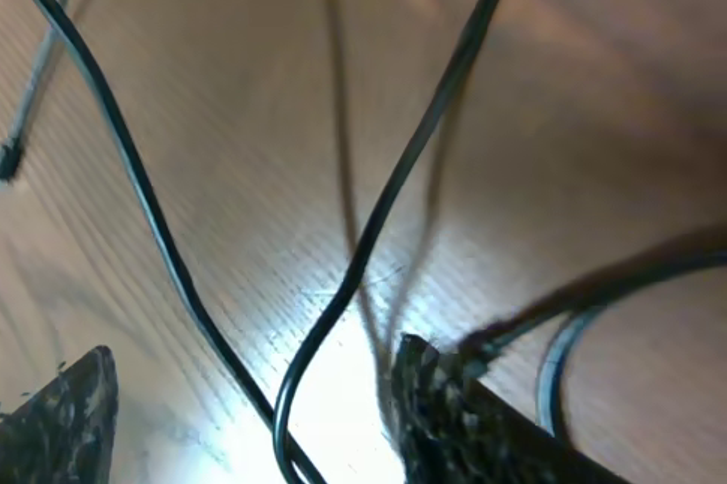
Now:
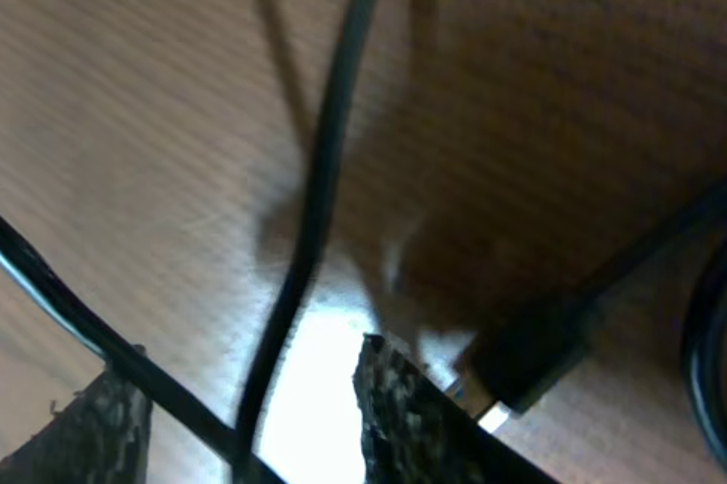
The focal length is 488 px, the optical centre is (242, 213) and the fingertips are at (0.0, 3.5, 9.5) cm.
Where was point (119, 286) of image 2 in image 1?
[207, 287]
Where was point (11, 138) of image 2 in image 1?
[157, 173]
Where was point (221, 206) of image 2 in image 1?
[291, 247]
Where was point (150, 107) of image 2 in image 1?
[260, 177]
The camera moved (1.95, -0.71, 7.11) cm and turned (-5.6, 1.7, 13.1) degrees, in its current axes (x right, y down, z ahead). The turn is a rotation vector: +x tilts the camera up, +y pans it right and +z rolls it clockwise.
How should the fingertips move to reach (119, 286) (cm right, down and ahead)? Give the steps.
Same point in image 1: (207, 287)
Lens distortion: small
With the camera's turn undone = (207, 287) rotated by (5.6, -1.7, -13.1) degrees = (205, 247)
Disparity in x = 205 - 119 = 86 px
Pixels from centre = 205 - 242 = -37 px
Depth = (focal length * move right - pixels from centre * move ahead) / disparity = (488 * 1.95 - (-37) * 7.11) / 86 = (951.6 - (-263.07)) / 86 = 1214.67 / 86 = 14.1 cm
Right of the camera = (x - centre x) * depth / focal length = (119 - 242) * 14.1 / 488 = -3.6 cm
Down from the camera = (y - centre y) * depth / focal length = (286 - 213) * 14.1 / 488 = 2.1 cm
From the fingertips = (right, down, depth) - fingertips = (-3.6, 2.1, 14.1) - (0.0, 3.5, 9.5) = (-3.6, -1.4, 4.6) cm
Between the fingers? no
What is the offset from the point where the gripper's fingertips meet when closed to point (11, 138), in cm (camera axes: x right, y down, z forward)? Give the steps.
Same point in image 1: (157, 173)
Lens distortion: small
With the camera's turn undone = (157, 173) rotated by (5.6, -1.7, -13.1) degrees = (129, 147)
Disparity in x = 129 - 11 = 118 px
Pixels from centre = 129 - 242 = -113 px
Depth = (focal length * move right - pixels from centre * move ahead) / disparity = (488 * 1.95 - (-113) * 7.11) / 118 = (951.6 - (-803.43)) / 118 = 1755.03 / 118 = 14.9 cm
Right of the camera = (x - centre x) * depth / focal length = (11 - 242) * 14.9 / 488 = -7.1 cm
Down from the camera = (y - centre y) * depth / focal length = (138 - 213) * 14.9 / 488 = -2.3 cm
From the fingertips = (right, down, depth) - fingertips = (-7.1, -2.3, 14.9) - (0.0, 3.5, 9.5) = (-7.1, -5.8, 5.4) cm
Between the fingers? no
